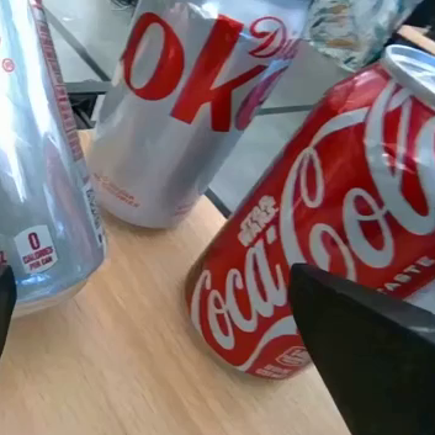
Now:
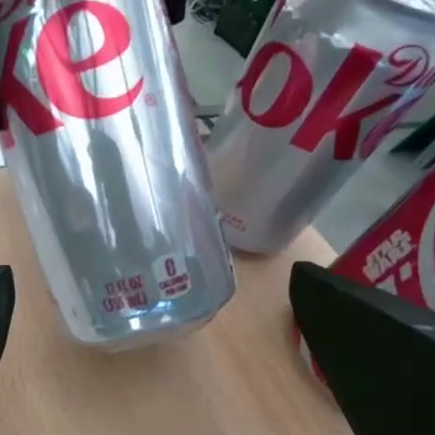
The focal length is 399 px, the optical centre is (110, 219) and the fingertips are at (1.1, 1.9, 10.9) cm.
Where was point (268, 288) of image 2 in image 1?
[162, 262]
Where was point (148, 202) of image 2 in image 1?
[9, 173]
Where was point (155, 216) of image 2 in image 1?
[18, 187]
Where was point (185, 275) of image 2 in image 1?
[50, 248]
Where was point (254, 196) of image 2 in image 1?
[144, 170]
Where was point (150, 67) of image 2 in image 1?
[8, 27]
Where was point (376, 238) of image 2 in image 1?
[249, 205]
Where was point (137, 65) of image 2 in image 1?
out of view
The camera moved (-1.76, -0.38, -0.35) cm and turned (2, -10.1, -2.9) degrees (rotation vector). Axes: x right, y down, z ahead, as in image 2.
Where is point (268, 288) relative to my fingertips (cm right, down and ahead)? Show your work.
Match in image 1: (162, 262)
Lens distortion: small
With the camera's turn undone = (162, 262) rotated by (-2, 10.1, 2.9) degrees = (234, 283)
Parallax in x = 234 − 268 = -34 px
Pixels from centre = 234 − 110 = 124 px
Depth = (focal length × move right − pixels from centre × move ahead) / parallax = (399 × (-1.76) − 124 × (-0.35)) / (-34) = (-702.24 − (-43.4)) / (-34) = -658.84 / (-34) = 19.4 cm
Right of the camera = (x − centre x) × depth / focal length = (268 − 110) × 19.4 / 399 = 7.7 cm
Down from the camera = (y − centre y) × depth / focal length = (288 − 219) × 19.4 / 399 = 3.4 cm
From the fingertips = (right, down, depth) − fingertips = (7.7, 3.4, 19.4) − (1.1, 1.9, 10.9) = (6.6, 1.5, 8.5) cm
Is that point where the fingertips would close? no
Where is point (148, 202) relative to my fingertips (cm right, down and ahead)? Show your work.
Match in image 1: (9, 173)
Lens distortion: small
With the camera's turn undone = (9, 173) rotated by (-2, 10.1, 2.9) degrees = (84, 185)
Parallax in x = 84 − 148 = -64 px
Pixels from centre = 84 − 110 = -26 px
Depth = (focal length × move right − pixels from centre × move ahead) / parallax = (399 × (-1.76) − (-26) × (-0.35)) / (-64) = (-702.24 − 9.1) / (-64) = -711.34 / (-64) = 11.1 cm
Right of the camera = (x − centre x) × depth / focal length = (148 − 110) × 11.1 / 399 = 1.1 cm
Down from the camera = (y − centre y) × depth / focal length = (202 − 219) × 11.1 / 399 = -0.5 cm
From the fingertips = (right, down, depth) − fingertips = (1.1, -0.5, 11.1) − (1.1, 1.9, 10.9) = (0.0, -2.4, 0.2) cm
Is that point where the fingertips would close? no
